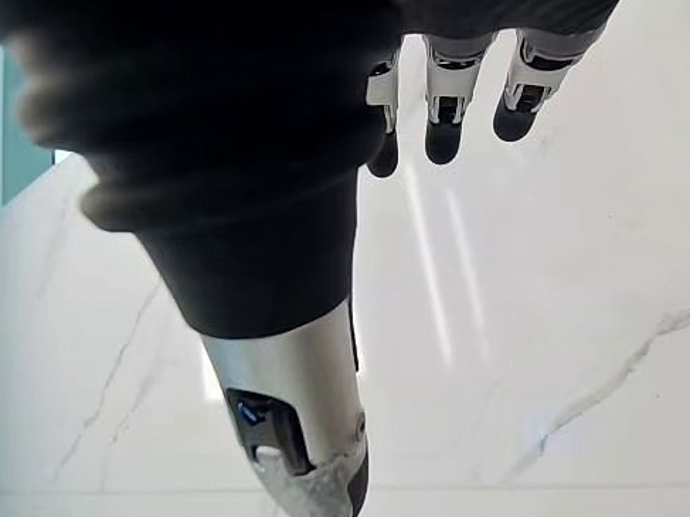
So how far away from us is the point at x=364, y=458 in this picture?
0.08 metres.
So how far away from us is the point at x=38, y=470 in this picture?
0.98 metres.
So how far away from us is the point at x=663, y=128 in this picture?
0.48 metres.
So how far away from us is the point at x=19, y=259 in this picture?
1.20 metres.
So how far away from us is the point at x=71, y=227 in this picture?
1.08 metres.
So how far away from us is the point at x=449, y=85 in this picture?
0.14 metres.
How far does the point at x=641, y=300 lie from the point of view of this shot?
0.46 metres.
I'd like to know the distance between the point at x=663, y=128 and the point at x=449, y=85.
0.46 metres.
